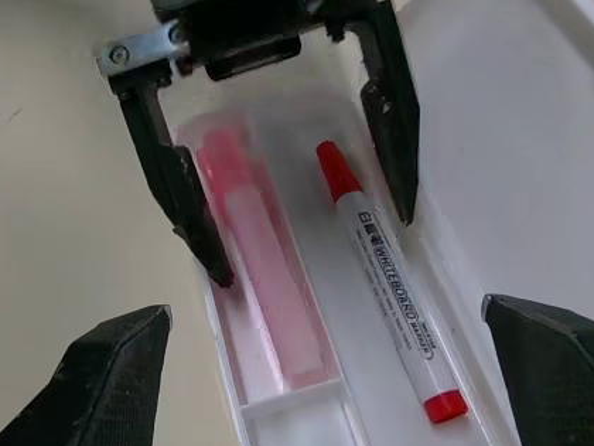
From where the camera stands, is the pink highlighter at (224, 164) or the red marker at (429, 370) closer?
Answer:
the red marker
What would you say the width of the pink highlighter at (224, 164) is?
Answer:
0.017 m
